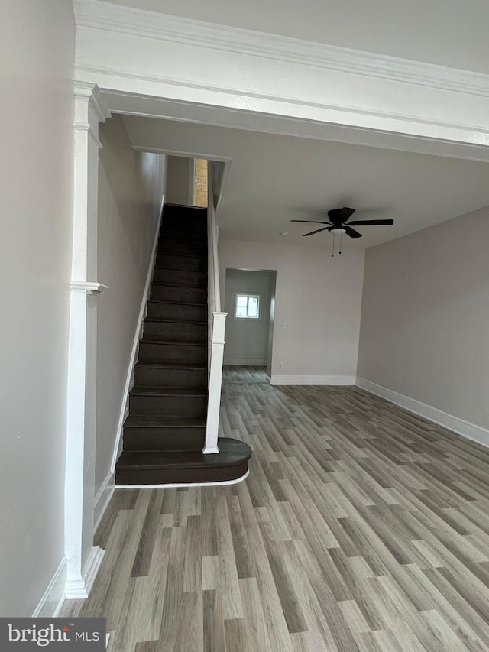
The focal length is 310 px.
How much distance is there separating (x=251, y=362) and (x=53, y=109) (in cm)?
708

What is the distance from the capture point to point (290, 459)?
9.87 ft

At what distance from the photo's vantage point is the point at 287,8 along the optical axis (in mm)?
1317

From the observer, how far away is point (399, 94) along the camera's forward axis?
1.60 metres

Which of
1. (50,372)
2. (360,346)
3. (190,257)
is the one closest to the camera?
(50,372)

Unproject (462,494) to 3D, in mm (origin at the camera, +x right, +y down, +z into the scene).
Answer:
(1794, 1383, 2572)

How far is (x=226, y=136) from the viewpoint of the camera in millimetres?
2449

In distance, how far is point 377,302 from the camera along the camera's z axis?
18.9ft

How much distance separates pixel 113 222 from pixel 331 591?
254cm

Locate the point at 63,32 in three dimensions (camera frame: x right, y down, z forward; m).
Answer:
(-0.73, -1.18, 1.26)

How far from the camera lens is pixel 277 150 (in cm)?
260

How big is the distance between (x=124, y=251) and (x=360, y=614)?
2720 millimetres

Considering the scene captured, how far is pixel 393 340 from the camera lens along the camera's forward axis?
5266 millimetres

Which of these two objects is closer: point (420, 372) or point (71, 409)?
point (71, 409)

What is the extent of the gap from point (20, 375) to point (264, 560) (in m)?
1.64

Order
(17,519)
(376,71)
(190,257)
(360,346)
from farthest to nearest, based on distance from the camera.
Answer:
1. (360,346)
2. (190,257)
3. (376,71)
4. (17,519)

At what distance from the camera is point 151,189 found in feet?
12.9

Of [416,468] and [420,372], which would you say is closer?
[416,468]

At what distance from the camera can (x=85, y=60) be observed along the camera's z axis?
4.52ft

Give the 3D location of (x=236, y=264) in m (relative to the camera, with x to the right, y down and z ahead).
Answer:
(-0.15, -1.15, 5.89)

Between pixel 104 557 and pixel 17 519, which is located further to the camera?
pixel 104 557

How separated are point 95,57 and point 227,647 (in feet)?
8.59

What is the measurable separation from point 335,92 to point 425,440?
3653mm
